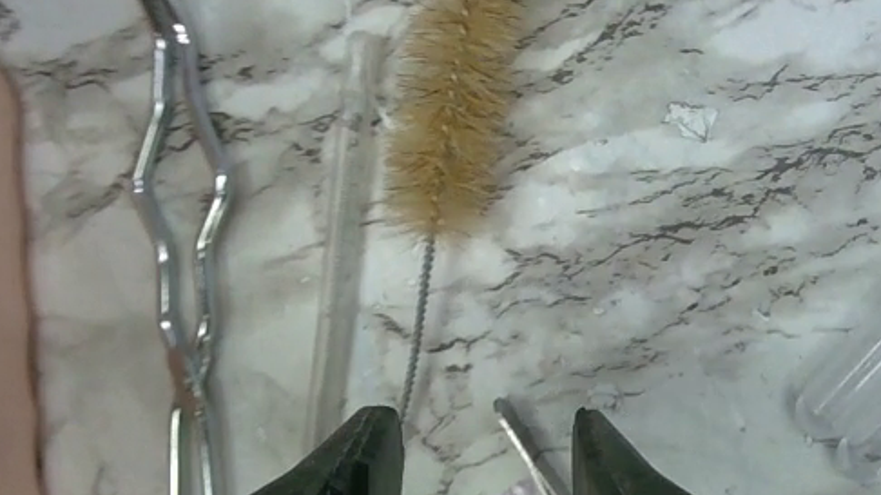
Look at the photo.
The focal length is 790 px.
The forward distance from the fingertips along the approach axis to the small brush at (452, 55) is 94 millimetres.
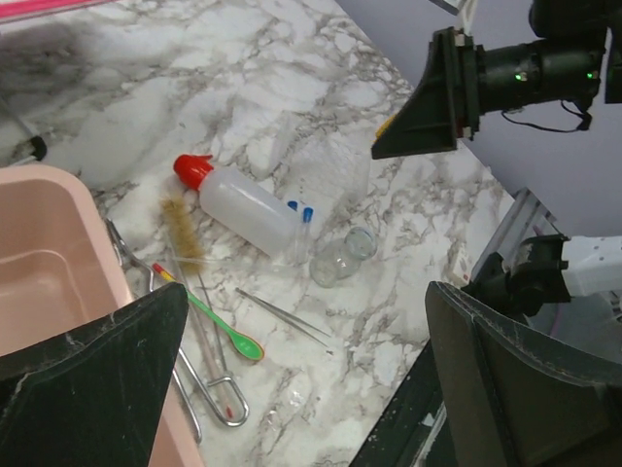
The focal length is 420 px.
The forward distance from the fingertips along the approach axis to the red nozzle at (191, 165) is 272 millimetres.
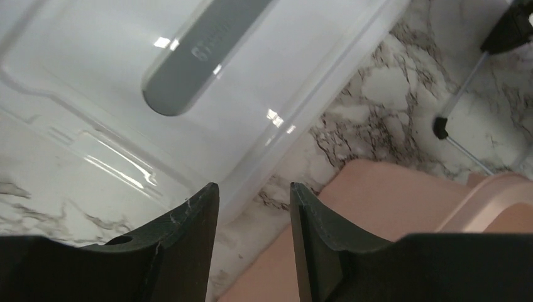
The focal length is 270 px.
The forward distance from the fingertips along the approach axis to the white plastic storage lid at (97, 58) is 94 millimetres.
